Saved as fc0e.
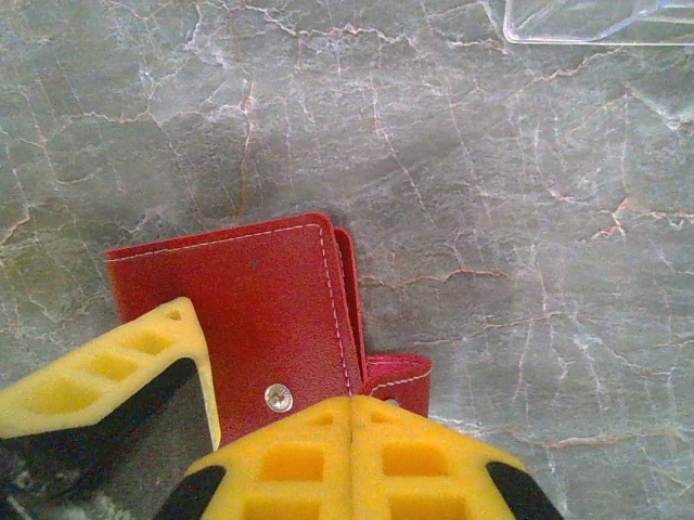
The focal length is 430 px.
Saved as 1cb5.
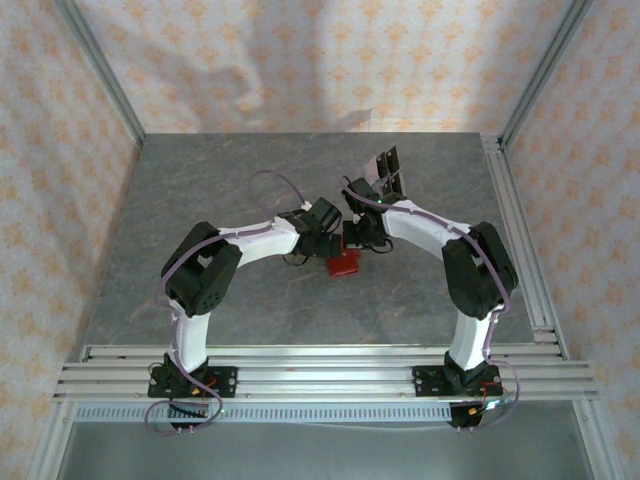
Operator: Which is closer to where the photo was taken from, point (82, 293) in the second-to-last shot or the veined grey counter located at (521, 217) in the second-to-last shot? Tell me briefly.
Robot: Going with the veined grey counter located at (521, 217) in the second-to-last shot.
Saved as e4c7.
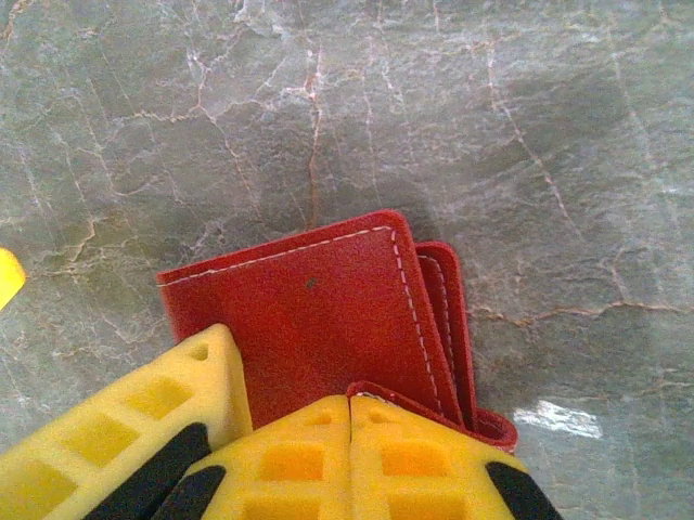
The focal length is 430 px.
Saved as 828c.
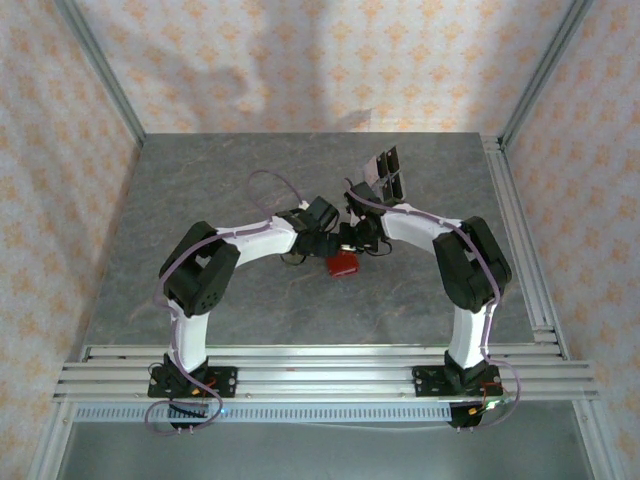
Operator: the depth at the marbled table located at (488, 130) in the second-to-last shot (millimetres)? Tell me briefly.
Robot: 85 millimetres from the camera.
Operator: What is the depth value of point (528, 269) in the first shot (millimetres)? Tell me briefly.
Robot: The depth is 121 millimetres.
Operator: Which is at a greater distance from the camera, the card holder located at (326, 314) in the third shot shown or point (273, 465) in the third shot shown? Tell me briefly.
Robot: The card holder located at (326, 314) in the third shot shown, I'd say.
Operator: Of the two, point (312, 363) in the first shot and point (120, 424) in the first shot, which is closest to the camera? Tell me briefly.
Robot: Pretty sure it's point (120, 424) in the first shot.
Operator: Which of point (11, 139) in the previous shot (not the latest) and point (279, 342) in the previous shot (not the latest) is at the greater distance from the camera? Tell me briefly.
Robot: Point (11, 139) in the previous shot (not the latest) is farther.
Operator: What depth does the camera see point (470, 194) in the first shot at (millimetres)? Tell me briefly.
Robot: Maybe 119 millimetres.
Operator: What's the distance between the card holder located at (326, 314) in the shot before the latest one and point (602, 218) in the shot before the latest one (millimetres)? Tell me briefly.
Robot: Roughly 60 millimetres in a straight line.
